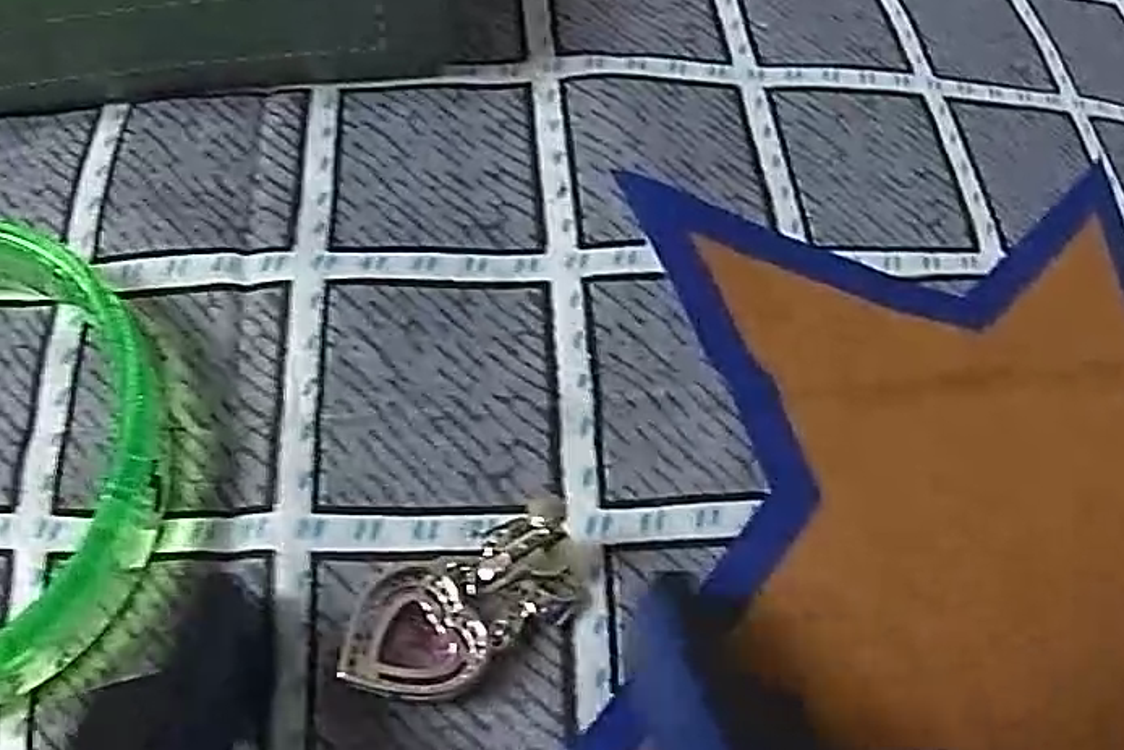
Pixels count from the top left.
What's the actual width across the heart pendant?
A: 1.4 inches B: 0.7 inches
B
Could you tell me how long the heart pendant is in the real world?
A: 1.4 inches B: 2.0 inches C: 0.9 inches
A
How far back from the lens is the heart pendant?
A: 5.0 inches B: 2.4 inches
A
